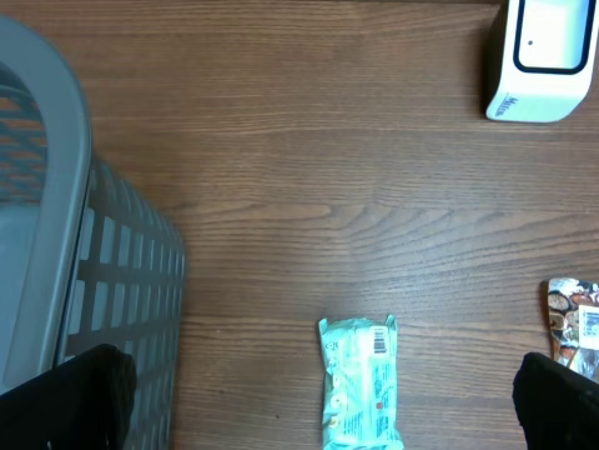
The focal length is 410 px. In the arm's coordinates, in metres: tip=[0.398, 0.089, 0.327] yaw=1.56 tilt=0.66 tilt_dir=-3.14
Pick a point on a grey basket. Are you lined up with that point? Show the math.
Grey basket: pixel (54, 258)
Going straight down, the gripper lands at: (322, 323)
Gap right in the image: about -0.100 m
Gap up in the image: about 0.031 m
Image right, in the arm's axes = (cos(yaw), sin(yaw)) = (cos(1.56), sin(1.56)) = (0.011, 1.000)
Image up, in the arm's axes = (-sin(yaw), cos(yaw)) = (-1.000, 0.011)
Move = gap right * image right + gap up * image up = -0.100 * (0.011, 1.000) + 0.031 * (-1.000, 0.011) = (-0.032, -0.100) m
Target = tip + move = (0.398, 0.089) + (-0.032, -0.100) = (0.366, -0.011) m
Length of the move = sqrt((-0.032)^2 + (-0.100)^2) = 0.105 m
Lined up (within 0.02 m)? 0.105 >= 0.02, so no
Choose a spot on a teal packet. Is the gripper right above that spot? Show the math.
Teal packet: pixel (357, 339)
Going straight down, the gripper lands at: (322, 323)
Gap right in the image: about 0.034 m
Gap up in the image: about -0.015 m
Image right, in the arm's axes = (cos(yaw), sin(yaw)) = (cos(1.56), sin(1.56)) = (0.011, 1.000)
Image up, in the arm's axes = (-sin(yaw), cos(yaw)) = (-1.000, 0.011)
Move = gap right * image right + gap up * image up = 0.034 * (0.011, 1.000) + (-0.015) * (-1.000, 0.011) = (0.015, 0.034) m
Target = tip + move = (0.398, 0.089) + (0.015, 0.034) = (0.413, 0.123) m
Length of the move = sqrt(0.015^2 + 0.034^2) = 0.037 m
Lined up (within 0.02 m)? 0.037 >= 0.02, so no
